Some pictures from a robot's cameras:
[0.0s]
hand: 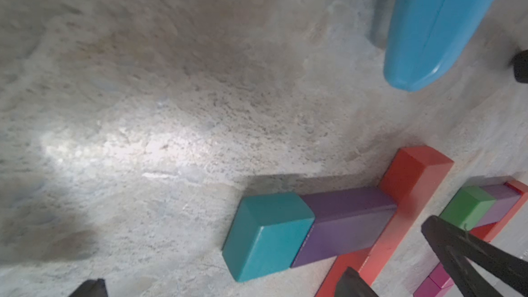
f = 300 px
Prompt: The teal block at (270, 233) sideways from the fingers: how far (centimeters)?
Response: Right by 1.7cm.

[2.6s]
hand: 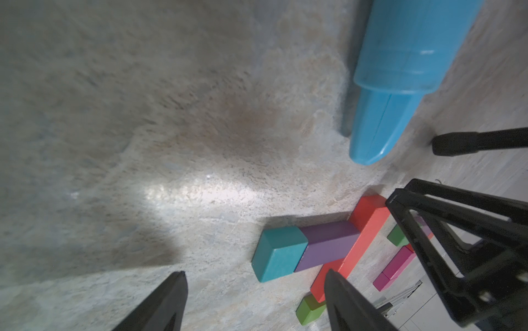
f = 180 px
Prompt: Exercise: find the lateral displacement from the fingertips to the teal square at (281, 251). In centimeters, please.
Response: Right by 1.4cm.

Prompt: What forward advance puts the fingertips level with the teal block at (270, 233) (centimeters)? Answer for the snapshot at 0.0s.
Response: 2.0cm.

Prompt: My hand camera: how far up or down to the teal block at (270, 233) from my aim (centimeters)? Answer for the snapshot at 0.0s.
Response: Up by 0.1cm.

